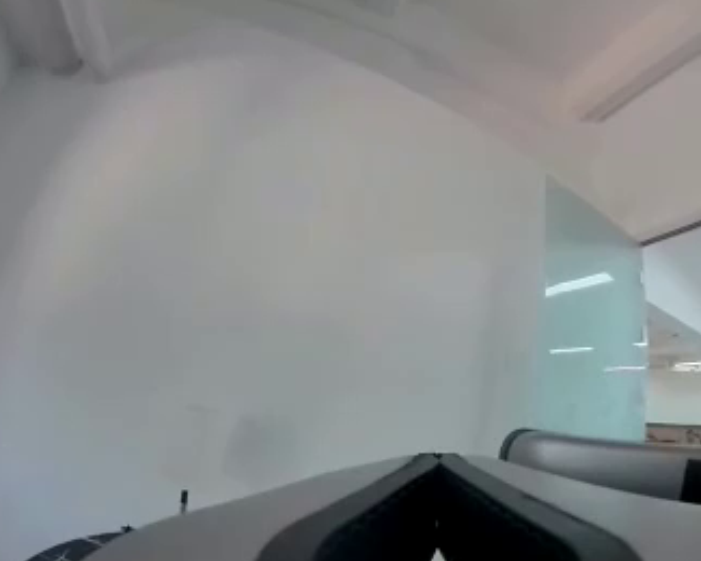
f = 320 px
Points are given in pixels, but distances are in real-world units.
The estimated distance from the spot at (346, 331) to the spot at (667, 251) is 2.2 meters.
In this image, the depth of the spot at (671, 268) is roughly 1.7 meters.
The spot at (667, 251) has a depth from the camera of 1.5 meters.
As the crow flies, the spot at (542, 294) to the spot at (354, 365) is 0.9 meters.
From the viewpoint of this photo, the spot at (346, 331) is 1.1 meters away.
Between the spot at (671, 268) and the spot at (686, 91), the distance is 1.4 meters.
